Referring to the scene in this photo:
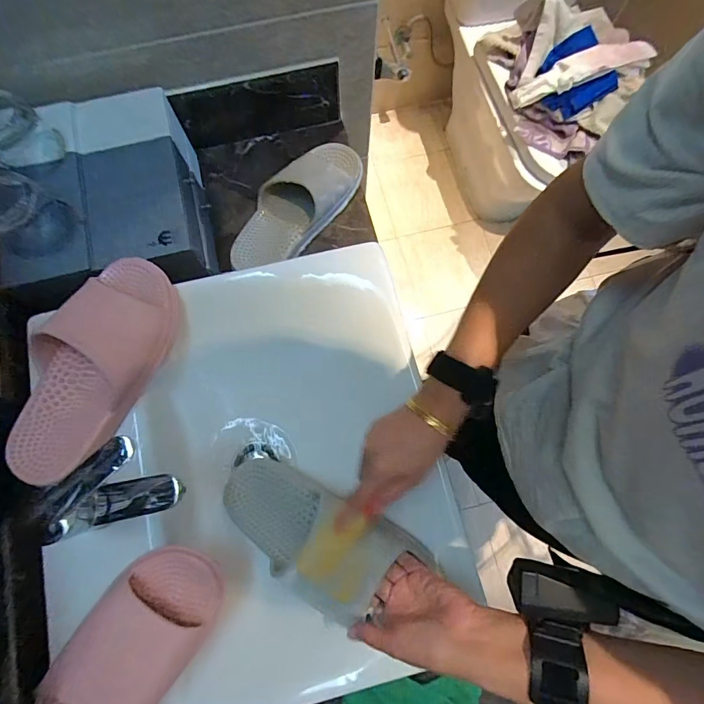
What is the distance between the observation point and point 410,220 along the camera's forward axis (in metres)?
1.453

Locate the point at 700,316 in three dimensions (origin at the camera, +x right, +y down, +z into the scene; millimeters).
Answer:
(165, -17, 192)

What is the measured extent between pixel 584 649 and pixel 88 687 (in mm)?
383

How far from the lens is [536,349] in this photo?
1.310ft

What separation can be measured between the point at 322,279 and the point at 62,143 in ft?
1.281

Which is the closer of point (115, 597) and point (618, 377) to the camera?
point (618, 377)

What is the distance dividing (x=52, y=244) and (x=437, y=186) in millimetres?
1276

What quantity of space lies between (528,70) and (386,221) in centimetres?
61.1

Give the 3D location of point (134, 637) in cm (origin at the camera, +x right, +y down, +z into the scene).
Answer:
(-19.2, 25.2, 35.7)

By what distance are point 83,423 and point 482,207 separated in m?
1.400

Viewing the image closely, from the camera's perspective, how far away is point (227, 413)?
517 millimetres

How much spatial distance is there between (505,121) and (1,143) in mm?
1037

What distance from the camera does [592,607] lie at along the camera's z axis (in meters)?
0.292

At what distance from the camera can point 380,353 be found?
49.4 centimetres

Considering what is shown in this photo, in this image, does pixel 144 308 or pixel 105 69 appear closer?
pixel 144 308

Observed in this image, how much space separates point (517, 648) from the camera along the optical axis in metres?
0.296

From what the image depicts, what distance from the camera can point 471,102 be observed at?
1.348m

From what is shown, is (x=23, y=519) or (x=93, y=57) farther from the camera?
(x=93, y=57)

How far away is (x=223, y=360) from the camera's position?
50.2cm

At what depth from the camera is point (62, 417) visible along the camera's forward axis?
434mm

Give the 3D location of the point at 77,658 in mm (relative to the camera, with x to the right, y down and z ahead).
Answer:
(-230, 257, 339)

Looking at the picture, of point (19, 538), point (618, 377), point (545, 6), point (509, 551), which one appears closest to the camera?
point (618, 377)

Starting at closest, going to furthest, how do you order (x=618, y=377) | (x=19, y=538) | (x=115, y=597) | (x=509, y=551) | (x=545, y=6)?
(x=618, y=377) < (x=115, y=597) < (x=19, y=538) < (x=545, y=6) < (x=509, y=551)
